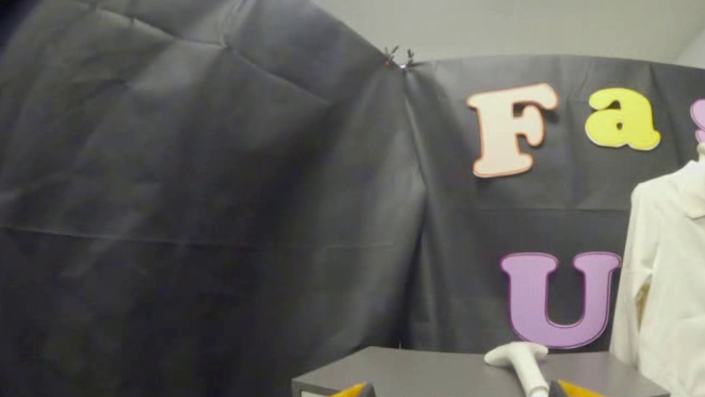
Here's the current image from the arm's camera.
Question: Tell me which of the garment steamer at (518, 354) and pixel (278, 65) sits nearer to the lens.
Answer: the garment steamer at (518, 354)

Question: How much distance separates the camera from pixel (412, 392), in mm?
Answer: roughly 379 mm

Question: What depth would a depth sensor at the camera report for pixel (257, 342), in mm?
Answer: roughly 563 mm

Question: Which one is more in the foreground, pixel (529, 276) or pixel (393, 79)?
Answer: pixel (529, 276)

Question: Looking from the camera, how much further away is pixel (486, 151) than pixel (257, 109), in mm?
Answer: roughly 286 mm

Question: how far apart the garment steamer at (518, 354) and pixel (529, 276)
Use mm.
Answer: roughly 443 mm

